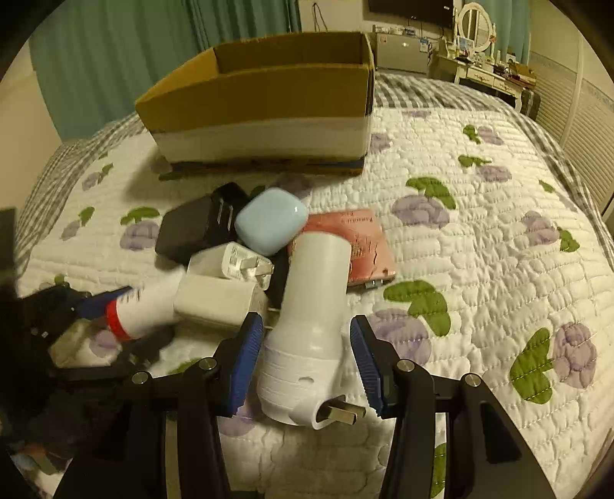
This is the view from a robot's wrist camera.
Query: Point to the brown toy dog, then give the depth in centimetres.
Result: No brown toy dog in view, so I can't say.
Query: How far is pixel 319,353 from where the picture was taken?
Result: Roughly 10.1 cm.
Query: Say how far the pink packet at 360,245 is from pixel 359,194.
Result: I'd say 6.2 cm.
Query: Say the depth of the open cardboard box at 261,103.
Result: Its depth is about 14.9 cm.
